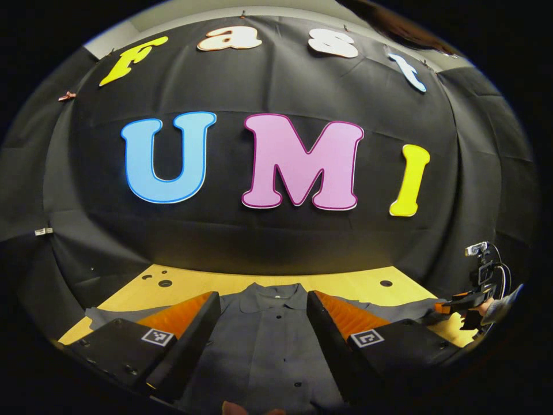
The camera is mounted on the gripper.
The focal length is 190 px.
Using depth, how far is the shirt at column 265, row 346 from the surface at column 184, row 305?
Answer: 315 mm.
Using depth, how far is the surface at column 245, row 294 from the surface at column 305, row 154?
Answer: 504 mm.
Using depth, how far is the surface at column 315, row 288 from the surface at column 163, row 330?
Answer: 584 mm.
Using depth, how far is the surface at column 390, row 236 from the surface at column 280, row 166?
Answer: 490 mm.
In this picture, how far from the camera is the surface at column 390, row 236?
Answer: 588 mm.
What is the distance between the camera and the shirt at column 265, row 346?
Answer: 287 mm.
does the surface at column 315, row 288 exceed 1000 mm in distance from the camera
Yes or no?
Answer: No.
